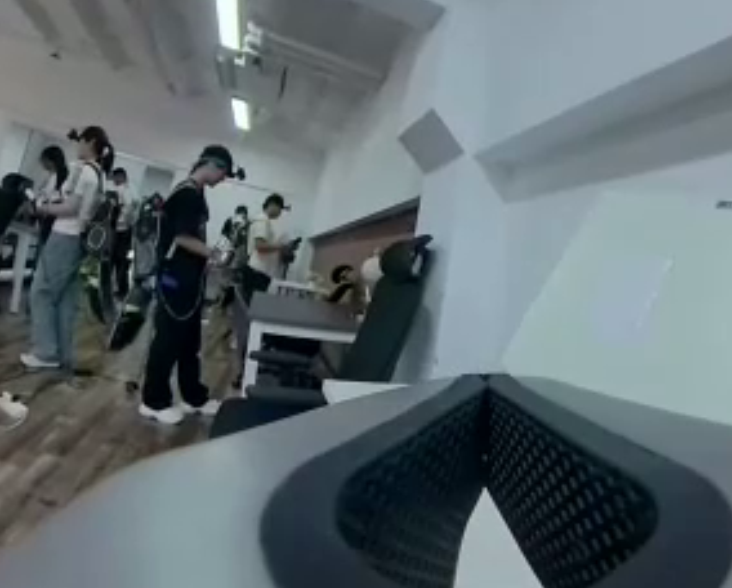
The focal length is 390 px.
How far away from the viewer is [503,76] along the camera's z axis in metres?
1.137

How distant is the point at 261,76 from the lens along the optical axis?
3.823 meters

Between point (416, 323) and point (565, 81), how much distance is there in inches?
40.28

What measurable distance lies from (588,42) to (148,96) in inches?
268.87

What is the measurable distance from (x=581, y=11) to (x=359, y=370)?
139.8 cm

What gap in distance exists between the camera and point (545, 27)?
91.6 centimetres

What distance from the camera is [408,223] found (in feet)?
8.462

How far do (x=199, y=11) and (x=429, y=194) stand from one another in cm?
381.8

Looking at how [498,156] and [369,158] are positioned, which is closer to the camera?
[498,156]

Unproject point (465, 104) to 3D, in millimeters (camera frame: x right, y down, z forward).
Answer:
(342, -686, 1276)

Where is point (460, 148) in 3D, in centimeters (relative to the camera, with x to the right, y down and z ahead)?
(32.7, -52.1, 131.4)

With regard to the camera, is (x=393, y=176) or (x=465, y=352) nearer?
(x=465, y=352)

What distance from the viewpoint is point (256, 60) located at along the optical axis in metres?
3.445

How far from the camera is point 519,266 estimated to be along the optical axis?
4.090ft

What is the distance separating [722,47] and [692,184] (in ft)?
1.002

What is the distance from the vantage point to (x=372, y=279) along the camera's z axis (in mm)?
2152

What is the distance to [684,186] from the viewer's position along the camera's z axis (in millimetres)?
637

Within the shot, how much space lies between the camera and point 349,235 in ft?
13.942

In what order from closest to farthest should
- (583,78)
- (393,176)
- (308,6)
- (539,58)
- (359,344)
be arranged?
(583,78) < (539,58) < (359,344) < (393,176) < (308,6)

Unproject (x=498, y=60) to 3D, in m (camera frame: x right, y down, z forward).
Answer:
(0.453, -0.838, 1.181)

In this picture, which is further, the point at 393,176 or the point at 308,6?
the point at 308,6

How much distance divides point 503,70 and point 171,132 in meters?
6.166

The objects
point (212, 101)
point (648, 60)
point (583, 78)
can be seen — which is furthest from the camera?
point (212, 101)
